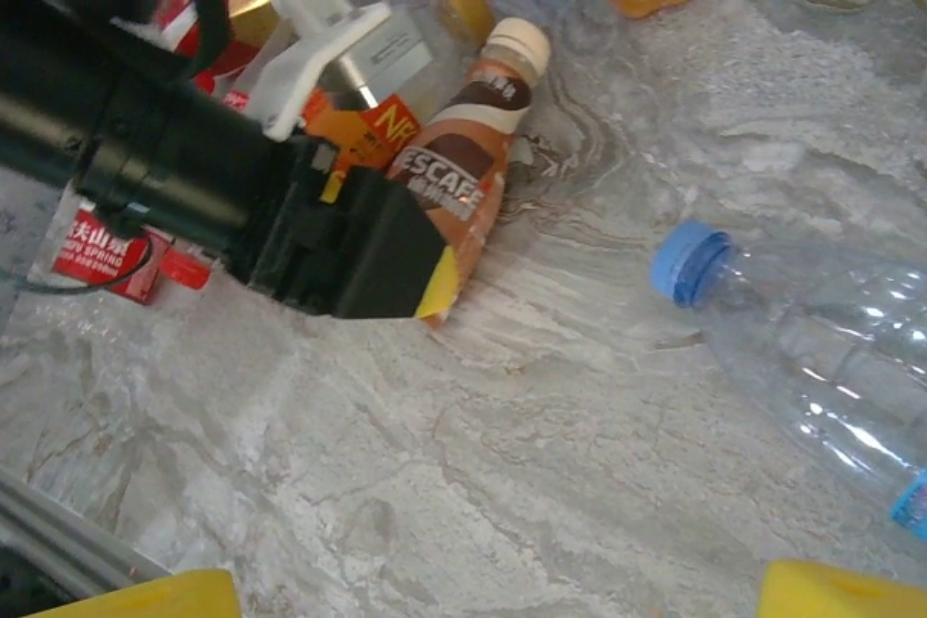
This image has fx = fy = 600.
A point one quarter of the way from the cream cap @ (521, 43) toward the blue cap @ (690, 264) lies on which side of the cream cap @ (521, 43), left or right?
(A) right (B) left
A
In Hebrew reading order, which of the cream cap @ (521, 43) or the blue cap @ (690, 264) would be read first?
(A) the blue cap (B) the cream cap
A
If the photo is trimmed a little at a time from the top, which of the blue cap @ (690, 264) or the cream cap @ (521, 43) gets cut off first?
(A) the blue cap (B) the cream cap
B
